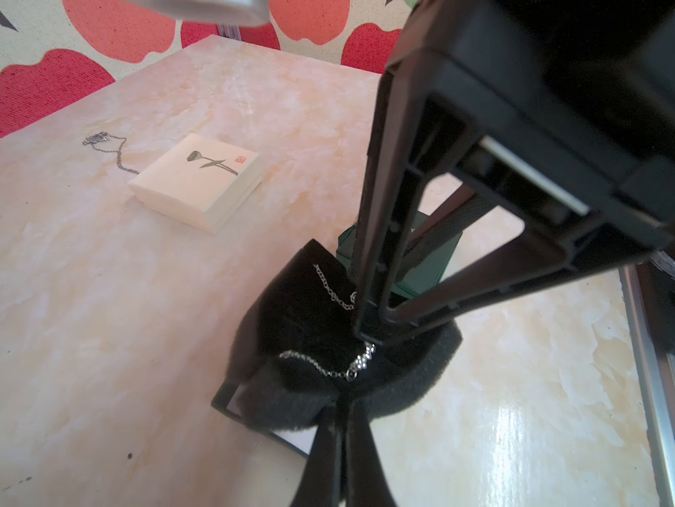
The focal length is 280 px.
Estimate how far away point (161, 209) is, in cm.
28.3
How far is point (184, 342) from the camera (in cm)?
21.5
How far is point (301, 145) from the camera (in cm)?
36.9
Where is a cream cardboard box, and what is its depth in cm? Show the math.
Position in the image: (198, 183)
Edges: (166, 214), (227, 144)
Size in the image = √((227 − 166)² + (214 − 144)²) = 93 px
Actual size ≈ 9.1 cm
Depth = focal length × actual size ÷ size in the image = 280 × 9.1 ÷ 93 = 27.4 cm
